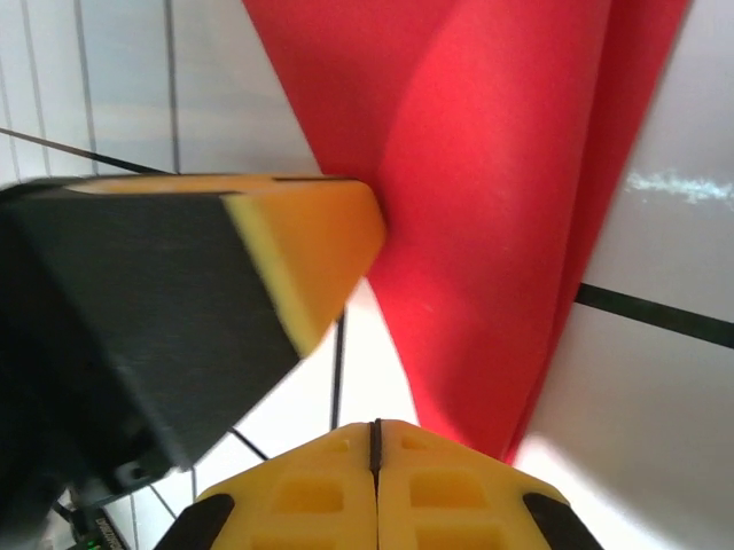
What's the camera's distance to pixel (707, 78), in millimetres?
66 millimetres
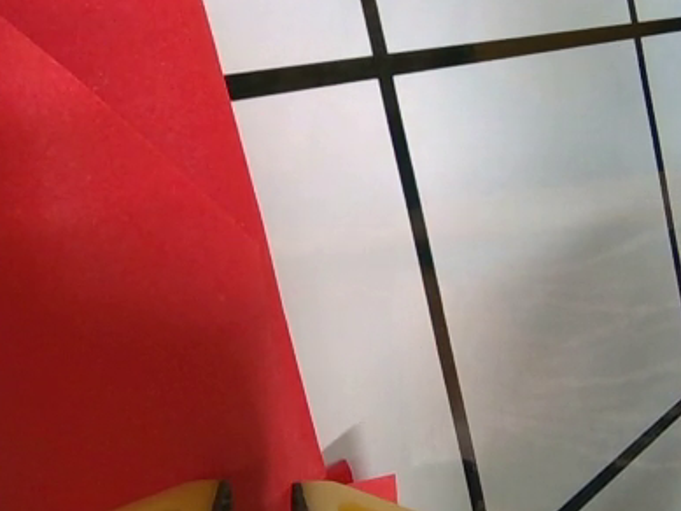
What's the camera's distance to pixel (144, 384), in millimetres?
85 millimetres
